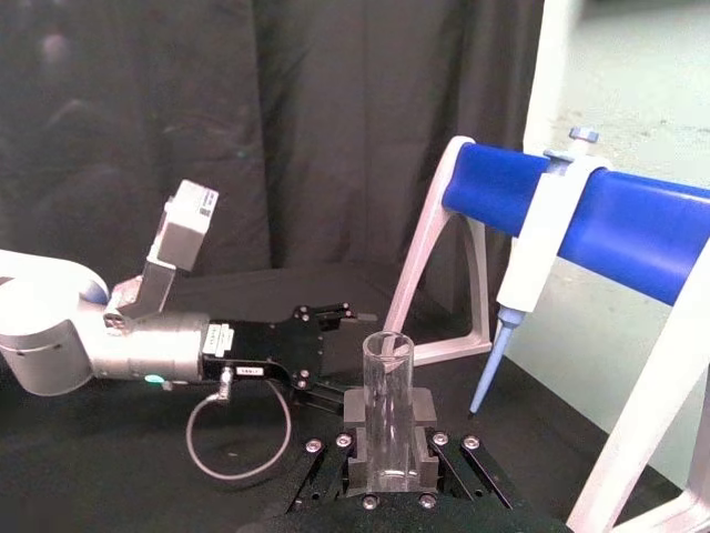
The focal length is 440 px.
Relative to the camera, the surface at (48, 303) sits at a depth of 12 in.
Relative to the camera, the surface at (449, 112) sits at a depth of 31 in.
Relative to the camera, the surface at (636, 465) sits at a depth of 10 in.
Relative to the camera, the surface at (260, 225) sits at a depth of 30 in.
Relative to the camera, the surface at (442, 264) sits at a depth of 36 in.
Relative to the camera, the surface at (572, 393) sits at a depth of 33 in.
